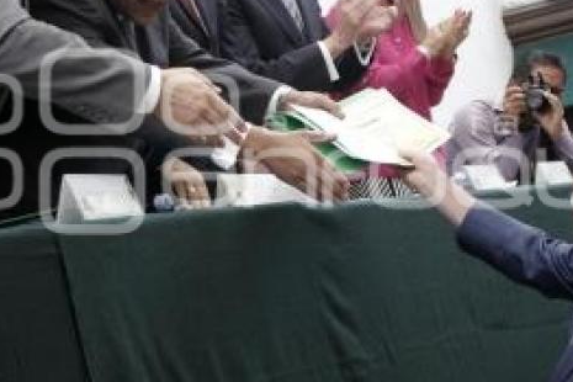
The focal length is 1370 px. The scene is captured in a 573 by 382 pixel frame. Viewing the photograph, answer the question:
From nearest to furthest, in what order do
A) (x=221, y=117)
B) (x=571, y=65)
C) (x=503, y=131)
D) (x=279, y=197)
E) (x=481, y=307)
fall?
(x=221, y=117)
(x=279, y=197)
(x=481, y=307)
(x=503, y=131)
(x=571, y=65)

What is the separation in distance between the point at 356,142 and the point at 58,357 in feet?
3.19

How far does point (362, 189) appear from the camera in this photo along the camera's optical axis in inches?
137

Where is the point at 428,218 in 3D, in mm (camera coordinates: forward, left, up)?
(3380, -349, -68)

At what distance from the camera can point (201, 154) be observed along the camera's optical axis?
2777 millimetres

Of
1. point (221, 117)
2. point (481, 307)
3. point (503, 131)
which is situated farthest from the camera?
point (503, 131)

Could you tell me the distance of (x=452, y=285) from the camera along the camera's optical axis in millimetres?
3500

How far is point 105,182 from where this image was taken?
2321 millimetres

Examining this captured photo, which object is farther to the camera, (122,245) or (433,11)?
(433,11)

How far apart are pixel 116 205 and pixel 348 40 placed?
136 centimetres

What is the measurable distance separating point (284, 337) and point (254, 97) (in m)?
0.59

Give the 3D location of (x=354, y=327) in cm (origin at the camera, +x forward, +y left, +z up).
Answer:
(292, -14, -29)

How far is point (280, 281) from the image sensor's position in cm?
267

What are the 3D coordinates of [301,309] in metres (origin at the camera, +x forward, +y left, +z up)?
(2.74, -0.03, -0.24)

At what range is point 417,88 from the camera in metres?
4.15

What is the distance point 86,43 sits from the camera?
7.90 feet

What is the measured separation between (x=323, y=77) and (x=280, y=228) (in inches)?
35.5

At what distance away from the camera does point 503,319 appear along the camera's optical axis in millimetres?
3832

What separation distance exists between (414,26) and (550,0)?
3803 mm

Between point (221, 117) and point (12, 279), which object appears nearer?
point (12, 279)

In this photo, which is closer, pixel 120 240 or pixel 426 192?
pixel 120 240

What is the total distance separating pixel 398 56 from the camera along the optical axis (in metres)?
4.18

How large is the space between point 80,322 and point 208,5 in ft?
5.27
